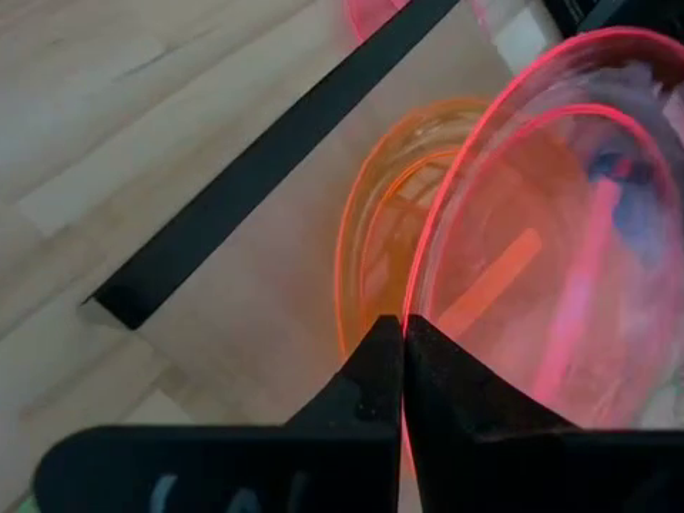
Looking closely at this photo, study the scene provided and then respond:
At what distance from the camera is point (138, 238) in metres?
0.257

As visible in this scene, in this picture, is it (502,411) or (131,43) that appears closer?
(502,411)

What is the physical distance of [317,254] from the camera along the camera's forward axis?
5.95 inches

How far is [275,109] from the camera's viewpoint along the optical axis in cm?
30.3

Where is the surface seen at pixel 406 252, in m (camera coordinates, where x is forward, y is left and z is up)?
(0.163, -0.023, 0.001)

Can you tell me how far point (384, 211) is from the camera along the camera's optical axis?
0.162 metres

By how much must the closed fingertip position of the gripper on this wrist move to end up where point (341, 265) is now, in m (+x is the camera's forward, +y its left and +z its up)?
(0.045, 0.016, 0.017)

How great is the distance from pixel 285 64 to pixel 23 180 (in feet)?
0.550

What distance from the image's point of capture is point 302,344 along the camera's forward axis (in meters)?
0.145

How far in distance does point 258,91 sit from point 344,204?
0.574ft

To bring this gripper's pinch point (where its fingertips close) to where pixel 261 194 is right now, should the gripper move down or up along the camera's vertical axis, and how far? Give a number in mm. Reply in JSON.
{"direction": "up", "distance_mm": 35}

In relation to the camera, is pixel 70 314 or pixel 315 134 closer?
pixel 315 134

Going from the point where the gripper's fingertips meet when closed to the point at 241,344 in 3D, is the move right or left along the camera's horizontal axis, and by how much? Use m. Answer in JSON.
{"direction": "left", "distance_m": 0.045}

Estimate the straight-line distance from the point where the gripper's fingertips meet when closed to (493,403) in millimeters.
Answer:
45

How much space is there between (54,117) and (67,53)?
3.6 cm

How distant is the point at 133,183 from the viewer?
258 millimetres

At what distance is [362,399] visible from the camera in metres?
0.066

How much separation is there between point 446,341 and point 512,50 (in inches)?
17.39

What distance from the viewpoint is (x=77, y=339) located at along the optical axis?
0.239m

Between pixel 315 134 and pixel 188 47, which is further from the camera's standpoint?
pixel 188 47

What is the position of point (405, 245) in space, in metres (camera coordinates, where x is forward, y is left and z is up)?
(0.163, -0.023, 0.004)

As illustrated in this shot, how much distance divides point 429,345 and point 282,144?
6.1 cm

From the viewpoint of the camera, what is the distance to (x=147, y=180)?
262mm

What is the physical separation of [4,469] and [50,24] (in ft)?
0.724

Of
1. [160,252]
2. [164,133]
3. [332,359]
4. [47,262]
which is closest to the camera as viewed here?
[160,252]

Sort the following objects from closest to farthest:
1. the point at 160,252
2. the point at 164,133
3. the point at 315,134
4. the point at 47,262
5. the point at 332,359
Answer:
the point at 160,252 → the point at 315,134 → the point at 332,359 → the point at 47,262 → the point at 164,133

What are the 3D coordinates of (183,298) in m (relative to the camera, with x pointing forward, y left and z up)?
(0.130, 0.044, -0.012)
